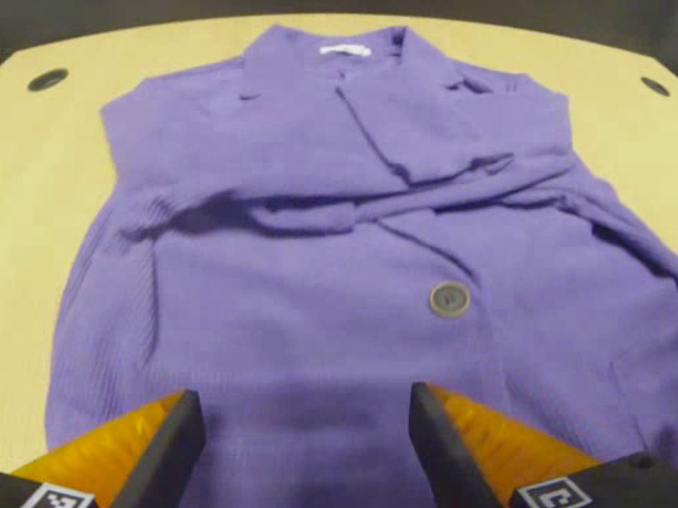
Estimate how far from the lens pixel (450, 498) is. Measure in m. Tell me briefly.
Relative to the camera, pixel (450, 498) sits at a depth of 0.092 meters.
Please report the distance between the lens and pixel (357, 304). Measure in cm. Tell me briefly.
From the viewpoint of this photo, pixel (357, 304) is 21.1 centimeters away.
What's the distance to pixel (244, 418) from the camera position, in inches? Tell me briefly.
The z-distance from the camera to pixel (244, 418) is 6.7 inches.
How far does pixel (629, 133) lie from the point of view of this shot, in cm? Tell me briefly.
From the lens, pixel (629, 133) is about 36.8 centimeters away.
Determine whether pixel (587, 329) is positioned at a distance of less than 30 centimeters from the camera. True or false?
true
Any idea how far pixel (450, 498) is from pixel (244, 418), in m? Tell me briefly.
Measured in 3D, the distance from pixel (450, 498) to pixel (244, 418) is 0.105 meters.
